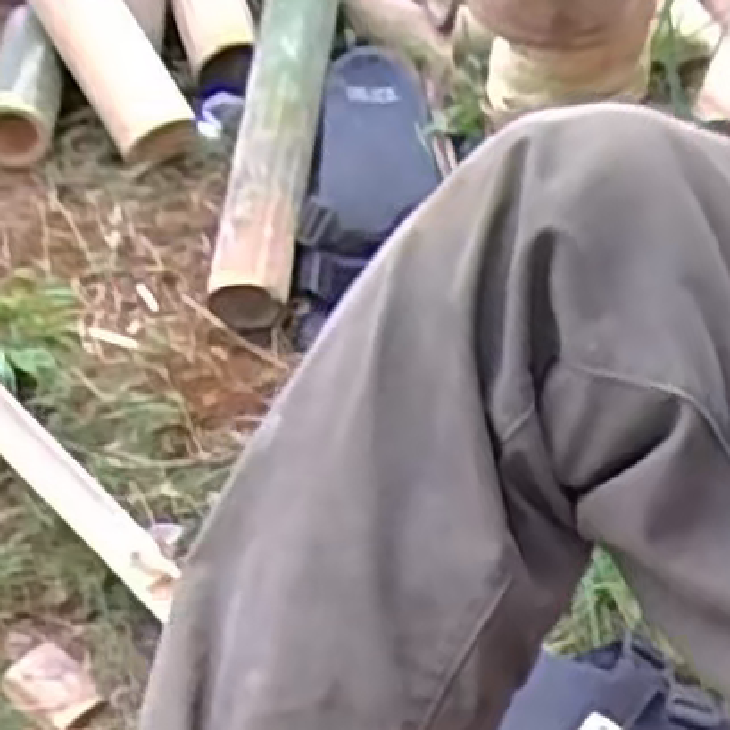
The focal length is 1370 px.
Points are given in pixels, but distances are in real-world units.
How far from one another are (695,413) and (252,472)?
0.175 meters

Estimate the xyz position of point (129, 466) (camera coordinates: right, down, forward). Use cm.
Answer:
(-15.4, 6.7, 89.3)

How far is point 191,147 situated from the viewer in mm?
1086

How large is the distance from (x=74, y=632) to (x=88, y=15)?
541 mm

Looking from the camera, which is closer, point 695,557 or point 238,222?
point 695,557

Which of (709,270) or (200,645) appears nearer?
(709,270)

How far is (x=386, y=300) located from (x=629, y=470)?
0.334 feet

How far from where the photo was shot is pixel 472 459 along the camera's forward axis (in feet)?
1.540

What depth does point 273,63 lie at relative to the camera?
1.064m

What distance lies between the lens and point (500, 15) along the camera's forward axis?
735 mm

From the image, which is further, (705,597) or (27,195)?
(27,195)

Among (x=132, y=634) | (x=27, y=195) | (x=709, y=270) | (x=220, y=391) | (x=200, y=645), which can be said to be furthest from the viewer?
(x=27, y=195)

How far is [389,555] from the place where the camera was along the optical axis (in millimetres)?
472

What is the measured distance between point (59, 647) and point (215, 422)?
183 mm

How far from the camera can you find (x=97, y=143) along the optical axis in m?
1.079

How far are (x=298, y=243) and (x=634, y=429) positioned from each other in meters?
0.544

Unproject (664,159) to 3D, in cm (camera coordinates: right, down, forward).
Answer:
(9.9, -6.8, 46.0)

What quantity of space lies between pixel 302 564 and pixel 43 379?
48.1cm

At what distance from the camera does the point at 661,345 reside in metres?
0.444

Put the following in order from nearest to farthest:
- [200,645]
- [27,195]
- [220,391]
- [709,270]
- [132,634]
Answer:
[709,270], [200,645], [132,634], [220,391], [27,195]

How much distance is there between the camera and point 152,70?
112.9cm

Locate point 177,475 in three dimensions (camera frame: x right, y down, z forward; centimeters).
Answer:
(-12.2, 7.2, 88.8)

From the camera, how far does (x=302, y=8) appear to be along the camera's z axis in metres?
1.113
